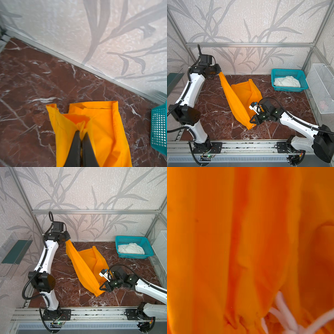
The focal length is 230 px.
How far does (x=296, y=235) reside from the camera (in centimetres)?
17.6

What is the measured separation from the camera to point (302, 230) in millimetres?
194

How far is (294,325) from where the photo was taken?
0.582ft

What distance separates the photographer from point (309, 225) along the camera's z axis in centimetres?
19.4

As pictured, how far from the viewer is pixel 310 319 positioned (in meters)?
0.189

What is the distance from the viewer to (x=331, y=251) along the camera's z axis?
0.189 metres
